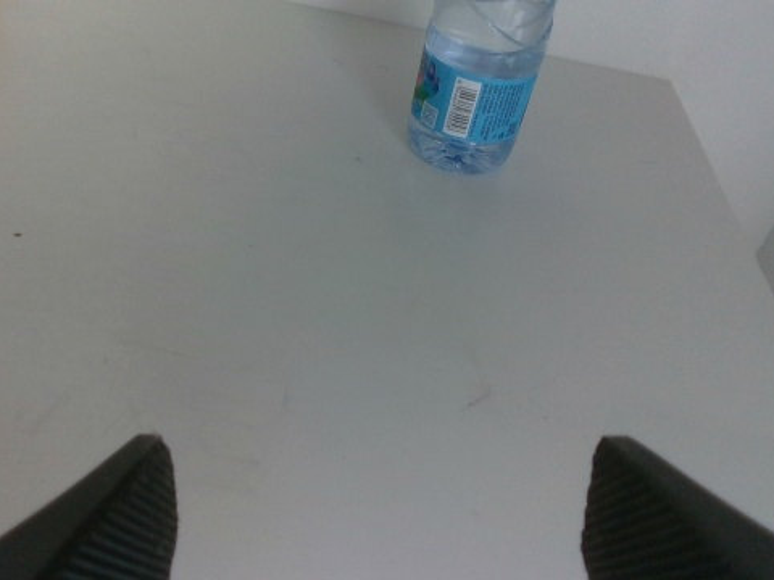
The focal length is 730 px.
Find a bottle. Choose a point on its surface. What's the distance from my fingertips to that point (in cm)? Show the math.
Where the fingertips would meet: at (386, 482), depth ≈ 11.9 cm
Bottle: at (487, 34), depth ≈ 37.6 cm
Ahead = object depth − fingertip depth = 37.6 − 11.9 = 25.7 cm
Right of the fingertips ≈ 6.6 cm
Down from the fingertips ≈ -16.2 cm
Total distance = √(ahead² + right² + down²) = √(25.7² + 6.6² + (-16.2)²) = 31.1 cm
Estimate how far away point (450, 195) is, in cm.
41.1
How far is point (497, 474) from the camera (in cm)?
27.3
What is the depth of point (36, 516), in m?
0.088
